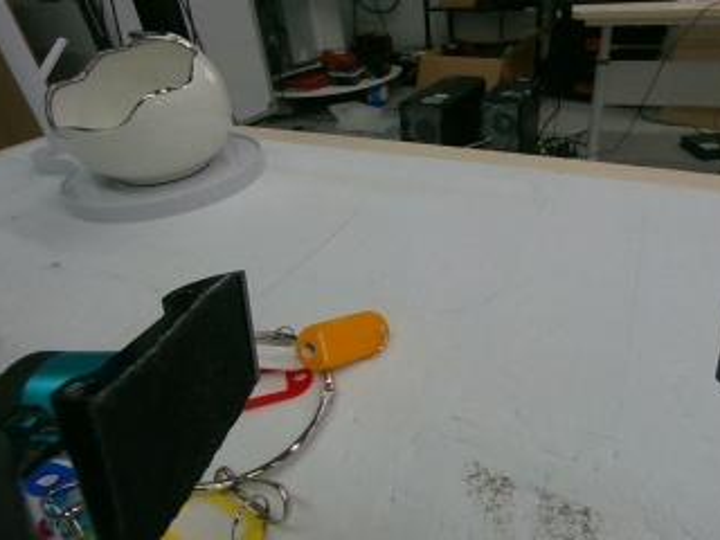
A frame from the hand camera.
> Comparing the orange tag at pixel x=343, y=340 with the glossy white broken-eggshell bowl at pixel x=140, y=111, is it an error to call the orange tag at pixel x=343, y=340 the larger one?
Yes.
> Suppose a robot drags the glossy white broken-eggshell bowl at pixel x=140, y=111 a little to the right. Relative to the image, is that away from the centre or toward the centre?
Toward the centre.
